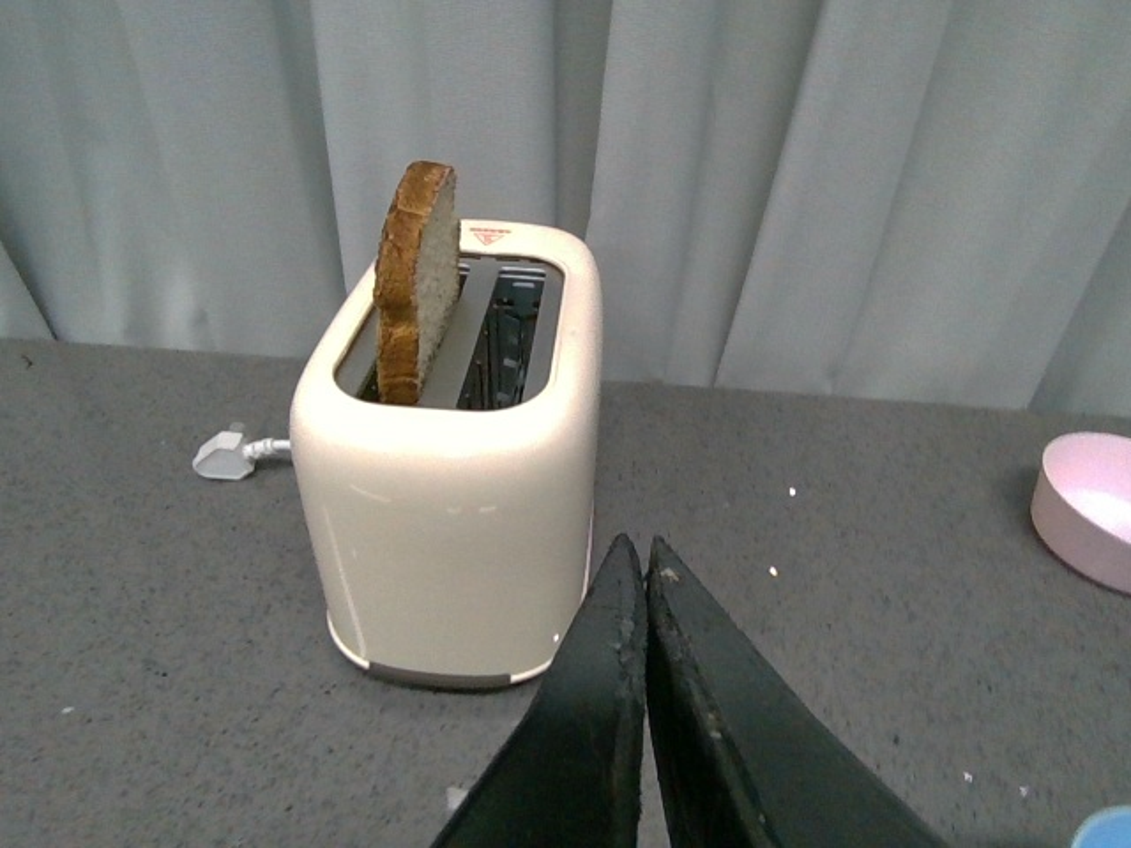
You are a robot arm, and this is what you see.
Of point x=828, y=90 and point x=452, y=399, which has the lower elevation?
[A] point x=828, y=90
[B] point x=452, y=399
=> [B] point x=452, y=399
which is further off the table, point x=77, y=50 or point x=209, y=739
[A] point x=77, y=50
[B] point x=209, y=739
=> [A] point x=77, y=50
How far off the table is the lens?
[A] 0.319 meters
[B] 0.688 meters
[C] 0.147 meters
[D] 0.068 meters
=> [A] 0.319 meters
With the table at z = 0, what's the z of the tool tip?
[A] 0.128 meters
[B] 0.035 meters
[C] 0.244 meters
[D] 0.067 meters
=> [C] 0.244 meters
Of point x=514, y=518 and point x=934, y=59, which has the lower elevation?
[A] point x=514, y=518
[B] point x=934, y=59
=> [A] point x=514, y=518
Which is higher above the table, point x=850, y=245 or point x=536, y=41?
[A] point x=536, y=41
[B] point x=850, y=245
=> [A] point x=536, y=41
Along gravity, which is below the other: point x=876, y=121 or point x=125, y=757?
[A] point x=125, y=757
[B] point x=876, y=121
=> [A] point x=125, y=757
